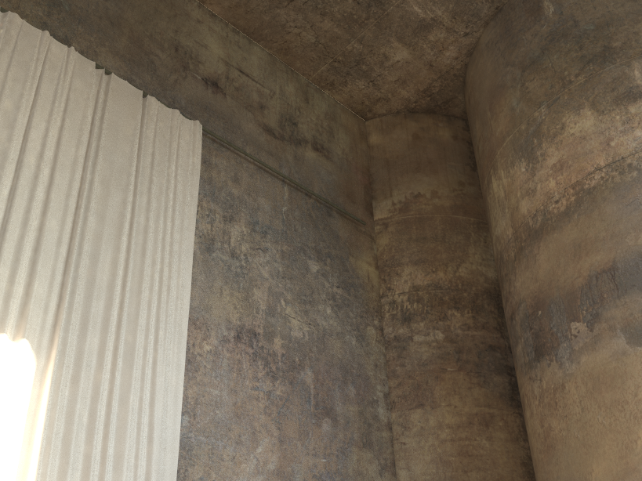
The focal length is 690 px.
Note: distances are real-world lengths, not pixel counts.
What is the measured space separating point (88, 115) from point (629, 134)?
7015 millimetres

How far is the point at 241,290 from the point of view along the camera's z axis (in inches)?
376

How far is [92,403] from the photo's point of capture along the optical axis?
696 cm

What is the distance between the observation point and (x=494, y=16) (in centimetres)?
1254

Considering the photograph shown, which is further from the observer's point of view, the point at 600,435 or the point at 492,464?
the point at 492,464

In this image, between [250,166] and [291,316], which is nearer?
[291,316]

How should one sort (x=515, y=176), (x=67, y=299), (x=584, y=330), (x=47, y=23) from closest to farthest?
(x=67, y=299), (x=584, y=330), (x=47, y=23), (x=515, y=176)

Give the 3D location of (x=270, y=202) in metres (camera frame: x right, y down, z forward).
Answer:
(-0.80, -0.59, 10.92)

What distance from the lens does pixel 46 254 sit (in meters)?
7.40

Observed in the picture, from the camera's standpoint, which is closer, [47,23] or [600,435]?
[600,435]

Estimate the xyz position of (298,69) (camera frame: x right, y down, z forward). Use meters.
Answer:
(-0.43, -3.16, 13.27)

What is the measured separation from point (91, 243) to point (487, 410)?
6.43m

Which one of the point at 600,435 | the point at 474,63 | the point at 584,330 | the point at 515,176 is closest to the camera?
the point at 600,435

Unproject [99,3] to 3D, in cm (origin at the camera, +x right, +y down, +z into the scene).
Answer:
(-318, -338, 1021)

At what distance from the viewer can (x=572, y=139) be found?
1002 cm

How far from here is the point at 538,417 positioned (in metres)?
9.26

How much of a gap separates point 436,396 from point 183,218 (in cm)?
479

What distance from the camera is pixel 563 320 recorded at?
29.7 feet

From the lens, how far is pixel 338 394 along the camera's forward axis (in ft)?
32.8

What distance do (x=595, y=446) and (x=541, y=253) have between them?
2.86 meters

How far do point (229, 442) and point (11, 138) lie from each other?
4324mm

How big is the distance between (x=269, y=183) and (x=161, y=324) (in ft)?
12.3

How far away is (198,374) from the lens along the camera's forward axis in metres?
8.32
